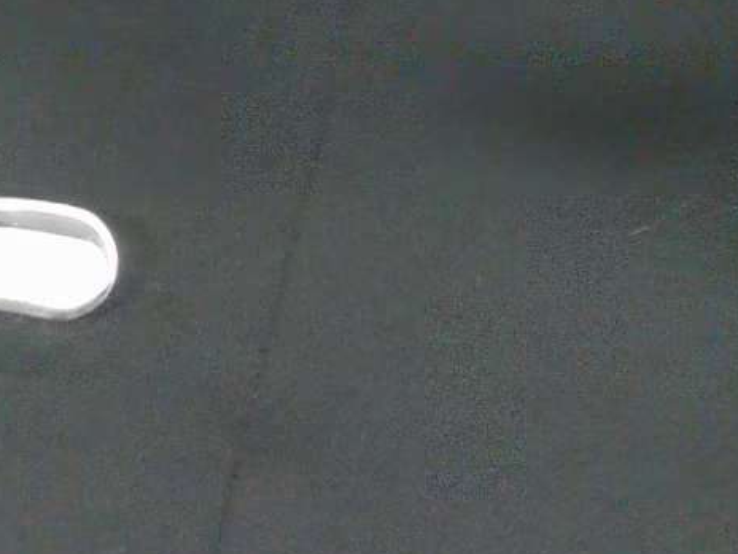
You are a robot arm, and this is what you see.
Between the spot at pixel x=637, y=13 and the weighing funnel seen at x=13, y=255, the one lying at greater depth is the spot at pixel x=637, y=13.
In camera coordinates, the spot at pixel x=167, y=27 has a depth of 36.4 cm.
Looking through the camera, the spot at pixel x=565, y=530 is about 29.9 cm away.
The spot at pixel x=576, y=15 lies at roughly 38.7 cm from the camera.
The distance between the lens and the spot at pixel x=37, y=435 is 29.4 cm.
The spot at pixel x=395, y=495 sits 29.8 cm from the camera.
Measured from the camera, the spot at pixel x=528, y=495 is 30.2 cm away.
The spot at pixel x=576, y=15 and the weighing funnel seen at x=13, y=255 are 23.1 cm apart.
